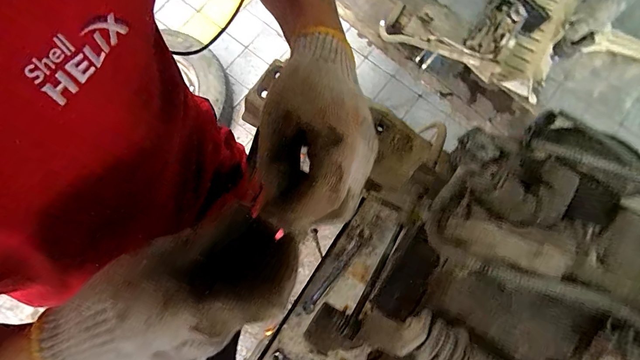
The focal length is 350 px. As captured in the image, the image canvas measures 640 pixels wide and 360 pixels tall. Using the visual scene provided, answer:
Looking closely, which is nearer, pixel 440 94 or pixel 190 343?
pixel 190 343

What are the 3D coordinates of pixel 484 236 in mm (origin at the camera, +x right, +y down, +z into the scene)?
(135, 46, 286)

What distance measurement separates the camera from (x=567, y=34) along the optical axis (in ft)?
3.438

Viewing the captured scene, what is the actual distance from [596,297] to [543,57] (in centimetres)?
174.0

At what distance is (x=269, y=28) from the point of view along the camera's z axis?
169.8 centimetres

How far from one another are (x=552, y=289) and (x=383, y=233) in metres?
0.347

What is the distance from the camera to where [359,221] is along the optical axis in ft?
1.967

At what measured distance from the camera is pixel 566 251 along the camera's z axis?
24.8 centimetres

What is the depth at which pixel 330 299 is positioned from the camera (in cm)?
57.6

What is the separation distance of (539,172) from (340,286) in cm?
37.1

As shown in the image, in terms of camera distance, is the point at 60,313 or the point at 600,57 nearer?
the point at 60,313

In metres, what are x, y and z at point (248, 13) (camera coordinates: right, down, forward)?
(-0.344, -0.800, 1.685)

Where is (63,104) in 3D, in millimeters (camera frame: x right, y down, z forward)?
(-152, -45, 208)

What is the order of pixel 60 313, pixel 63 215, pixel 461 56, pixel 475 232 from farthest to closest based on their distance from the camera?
pixel 461 56 > pixel 475 232 > pixel 63 215 > pixel 60 313

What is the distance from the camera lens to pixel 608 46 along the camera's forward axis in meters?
1.695

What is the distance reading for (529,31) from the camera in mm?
1634

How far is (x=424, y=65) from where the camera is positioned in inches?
62.88

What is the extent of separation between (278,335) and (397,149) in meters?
0.348

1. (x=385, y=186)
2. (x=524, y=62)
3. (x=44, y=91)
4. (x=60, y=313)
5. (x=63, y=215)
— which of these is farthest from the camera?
(x=524, y=62)

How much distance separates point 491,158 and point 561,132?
12.6 cm

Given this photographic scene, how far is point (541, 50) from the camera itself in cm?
158.3

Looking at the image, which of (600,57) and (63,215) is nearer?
(63,215)

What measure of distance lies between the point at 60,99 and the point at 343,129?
6.66 inches
